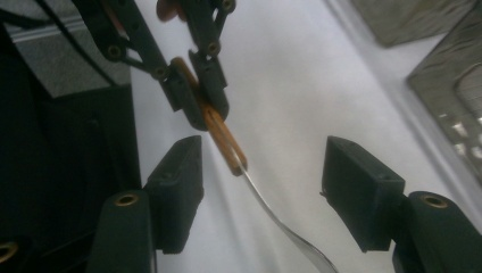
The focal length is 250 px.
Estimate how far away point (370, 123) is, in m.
0.206
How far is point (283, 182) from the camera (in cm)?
18.4
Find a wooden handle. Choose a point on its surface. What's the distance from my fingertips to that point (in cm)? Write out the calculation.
Where the fingertips would meet: at (260, 151), depth ≈ 11.2 cm
Wooden handle: at (222, 135), depth ≈ 13.8 cm
Forward = object depth - fingertip depth = 13.8 - 11.2 = 2.6 cm
Right of the fingertips ≈ -1.9 cm
Down from the fingertips ≈ -0.7 cm
Straight-line distance = √(forward² + right² + down²) = √(2.6² + (-1.9)² + (-0.7)²) = 3.3 cm
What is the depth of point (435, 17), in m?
0.218
